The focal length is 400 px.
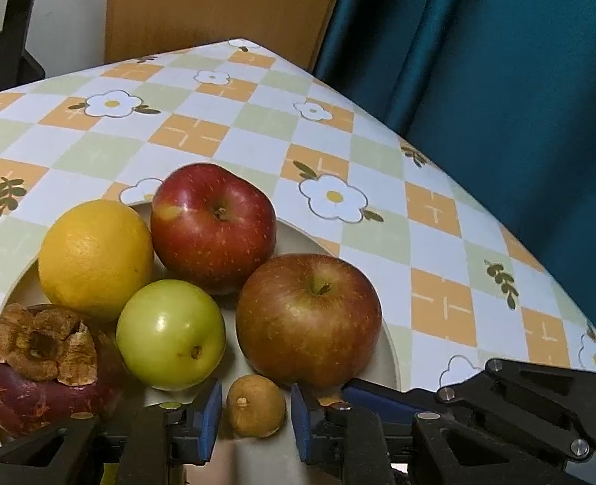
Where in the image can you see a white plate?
(388, 344)

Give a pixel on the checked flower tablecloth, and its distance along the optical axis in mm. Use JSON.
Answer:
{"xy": [208, 134], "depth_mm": 323}

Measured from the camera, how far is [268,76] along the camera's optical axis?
17.33 inches

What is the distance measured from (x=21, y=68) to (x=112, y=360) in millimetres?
944

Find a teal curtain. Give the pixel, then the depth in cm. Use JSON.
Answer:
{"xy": [530, 91], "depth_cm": 33.5}

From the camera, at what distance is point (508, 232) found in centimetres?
36.6

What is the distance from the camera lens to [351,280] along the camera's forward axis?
169mm

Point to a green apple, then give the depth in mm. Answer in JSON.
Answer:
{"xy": [171, 335], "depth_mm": 144}

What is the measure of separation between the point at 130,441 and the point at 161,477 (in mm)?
17

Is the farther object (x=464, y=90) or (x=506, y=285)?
(x=464, y=90)

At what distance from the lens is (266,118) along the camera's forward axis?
366 millimetres

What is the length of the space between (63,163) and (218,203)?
0.159 meters

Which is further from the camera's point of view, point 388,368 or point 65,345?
point 388,368

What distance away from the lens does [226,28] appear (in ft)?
1.654

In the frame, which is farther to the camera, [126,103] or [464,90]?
[464,90]

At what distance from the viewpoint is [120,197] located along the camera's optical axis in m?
0.247

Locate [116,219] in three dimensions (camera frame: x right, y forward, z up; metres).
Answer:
(-0.079, 0.163, 0.011)

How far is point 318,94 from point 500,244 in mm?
254

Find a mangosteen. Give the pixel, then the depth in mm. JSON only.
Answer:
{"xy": [48, 370], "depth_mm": 105}

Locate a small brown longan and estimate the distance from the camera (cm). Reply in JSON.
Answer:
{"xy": [255, 406], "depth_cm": 15.1}

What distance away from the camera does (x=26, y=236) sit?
20.4 centimetres

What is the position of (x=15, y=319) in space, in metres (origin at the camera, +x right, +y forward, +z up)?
(-0.095, 0.110, -0.024)

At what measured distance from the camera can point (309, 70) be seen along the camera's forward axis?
0.582 metres
